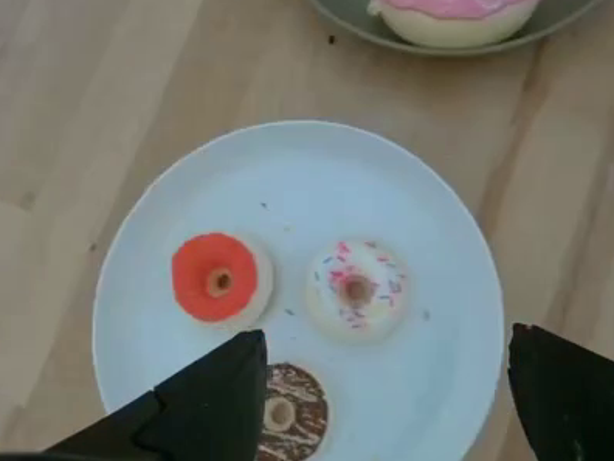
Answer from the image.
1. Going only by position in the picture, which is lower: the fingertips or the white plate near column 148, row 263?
The fingertips.
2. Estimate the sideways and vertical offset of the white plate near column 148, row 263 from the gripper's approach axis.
0.109m left, then 0.040m down.
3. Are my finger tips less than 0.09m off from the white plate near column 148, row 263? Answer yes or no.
No.
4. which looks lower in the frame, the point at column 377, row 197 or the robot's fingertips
The robot's fingertips.
